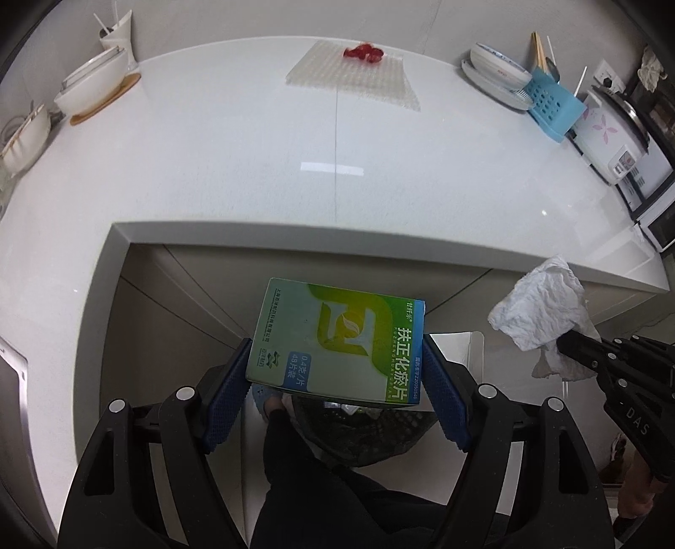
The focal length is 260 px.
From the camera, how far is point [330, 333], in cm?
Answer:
About 11cm.
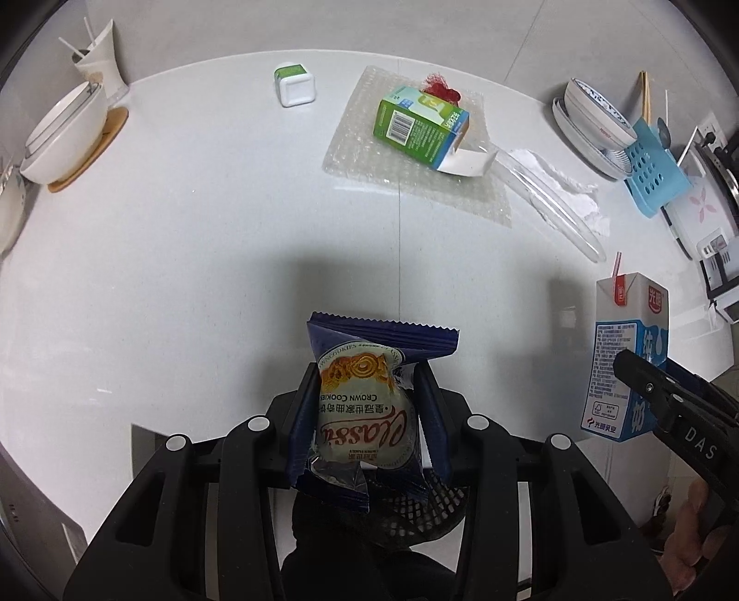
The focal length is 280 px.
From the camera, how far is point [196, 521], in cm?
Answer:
About 5cm.
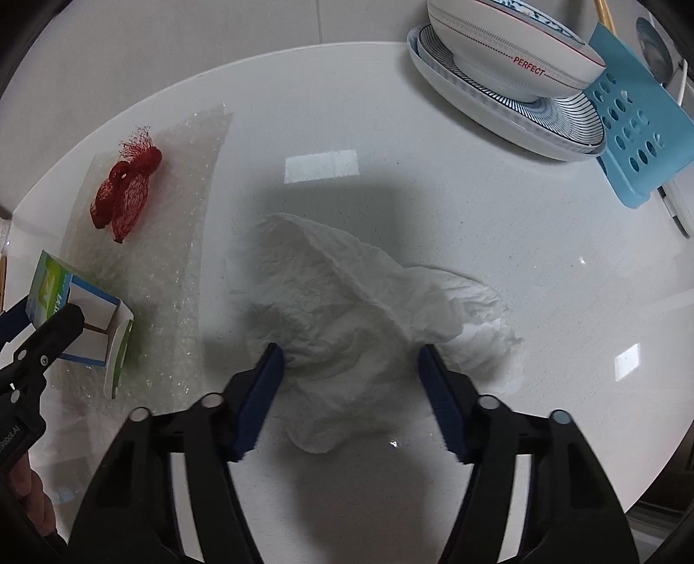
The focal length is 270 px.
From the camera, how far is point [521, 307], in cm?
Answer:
About 13cm.
